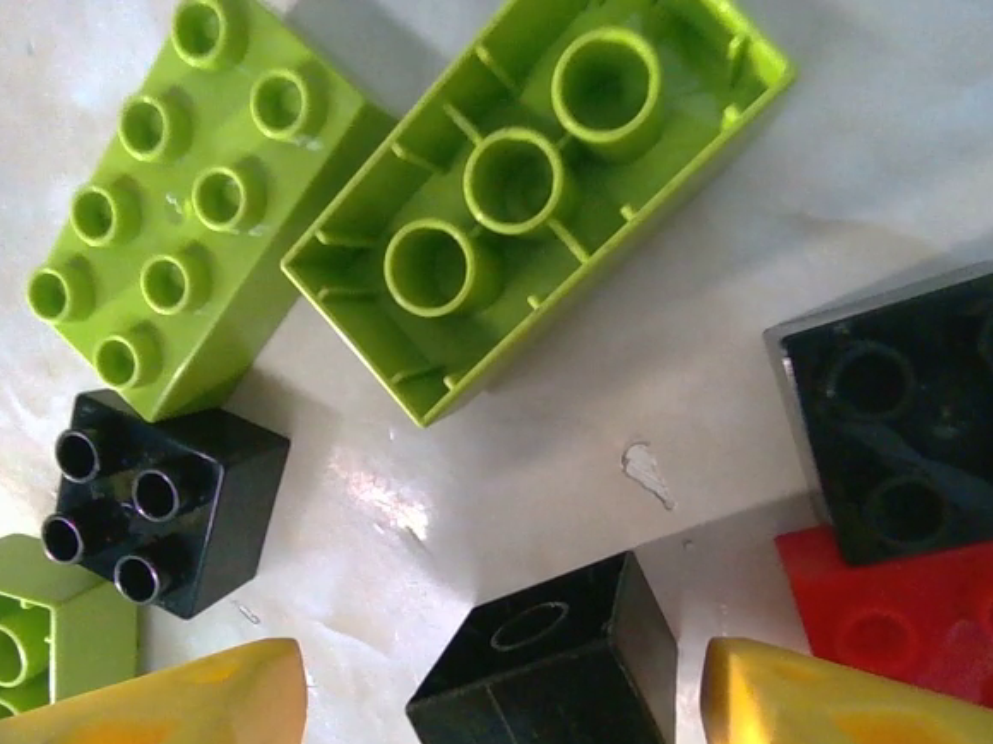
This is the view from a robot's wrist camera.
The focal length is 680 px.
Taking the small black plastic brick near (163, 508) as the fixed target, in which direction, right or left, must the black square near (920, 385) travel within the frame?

Left

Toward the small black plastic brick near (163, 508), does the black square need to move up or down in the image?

Down

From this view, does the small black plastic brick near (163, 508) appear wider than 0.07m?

No

